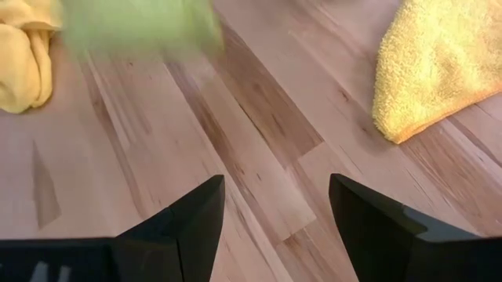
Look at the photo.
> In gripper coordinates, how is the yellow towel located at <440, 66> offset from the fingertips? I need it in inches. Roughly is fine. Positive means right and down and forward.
(+5, -2, +5)
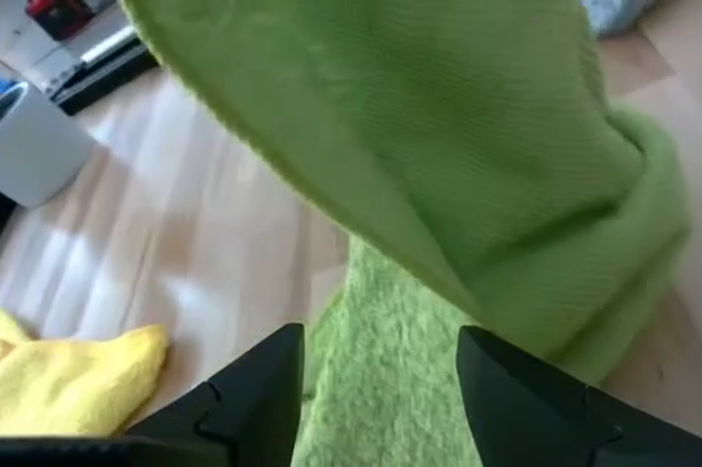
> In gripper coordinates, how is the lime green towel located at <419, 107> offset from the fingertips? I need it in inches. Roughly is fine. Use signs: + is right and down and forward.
(+0, -2, +1)
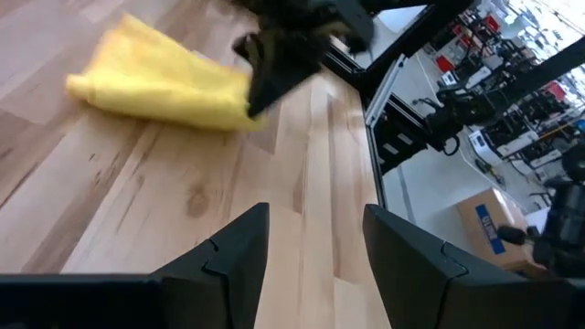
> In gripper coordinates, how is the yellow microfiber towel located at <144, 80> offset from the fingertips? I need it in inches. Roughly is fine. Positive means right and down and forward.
(-6, -2, +7)
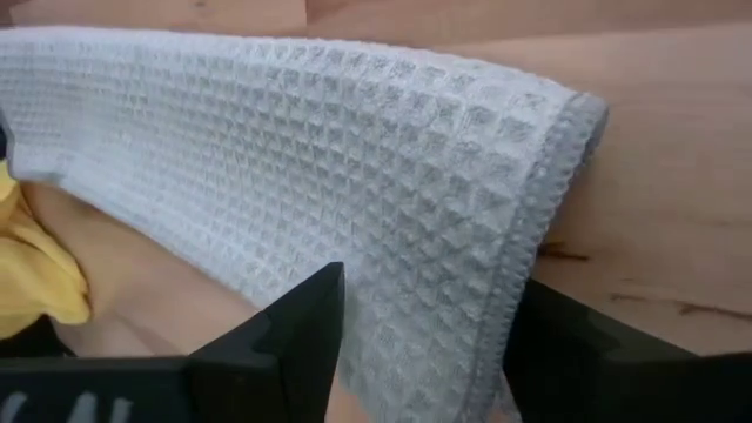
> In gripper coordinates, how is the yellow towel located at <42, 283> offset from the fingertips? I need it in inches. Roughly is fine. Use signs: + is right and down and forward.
(-10, +4, +6)
